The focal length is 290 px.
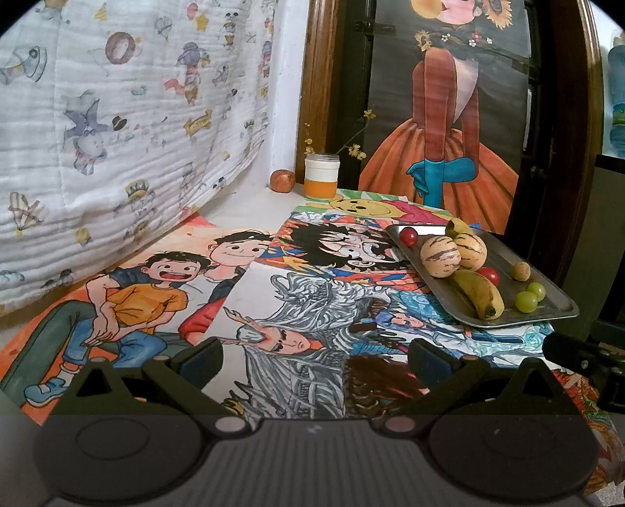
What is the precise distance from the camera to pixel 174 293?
24.6 cm

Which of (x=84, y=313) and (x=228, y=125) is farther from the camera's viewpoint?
(x=228, y=125)

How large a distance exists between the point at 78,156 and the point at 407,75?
3.137 ft

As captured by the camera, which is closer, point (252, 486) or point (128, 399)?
point (252, 486)

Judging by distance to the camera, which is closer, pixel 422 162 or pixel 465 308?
pixel 465 308

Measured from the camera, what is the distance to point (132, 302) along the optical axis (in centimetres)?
21.9

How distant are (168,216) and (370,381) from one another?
29.6cm

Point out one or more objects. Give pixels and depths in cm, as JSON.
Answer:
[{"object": "tray", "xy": [555, 302], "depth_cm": 27.5}, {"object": "reddish round fruit", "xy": [282, 180], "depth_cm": 68.8}]

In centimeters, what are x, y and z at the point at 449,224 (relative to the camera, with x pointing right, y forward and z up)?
(18.4, 36.3, 6.3)

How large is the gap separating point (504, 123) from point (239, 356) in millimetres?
1093

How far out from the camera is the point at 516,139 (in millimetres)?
783

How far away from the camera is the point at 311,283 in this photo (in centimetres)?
29.1

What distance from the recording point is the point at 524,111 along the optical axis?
0.73m

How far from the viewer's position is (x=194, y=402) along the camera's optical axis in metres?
0.07

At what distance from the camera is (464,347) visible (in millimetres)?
215

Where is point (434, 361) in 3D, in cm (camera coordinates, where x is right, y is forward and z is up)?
(4.8, 10.5, -3.6)

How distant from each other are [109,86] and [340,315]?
29.5 cm

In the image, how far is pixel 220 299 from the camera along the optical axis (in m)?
0.25
